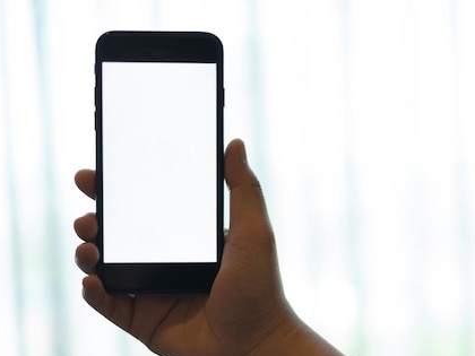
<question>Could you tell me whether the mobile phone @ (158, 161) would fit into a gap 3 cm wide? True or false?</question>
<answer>false</answer>
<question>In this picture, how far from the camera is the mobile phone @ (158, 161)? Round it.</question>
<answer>about 62 cm</answer>
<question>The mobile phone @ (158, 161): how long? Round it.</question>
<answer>about 14 cm</answer>
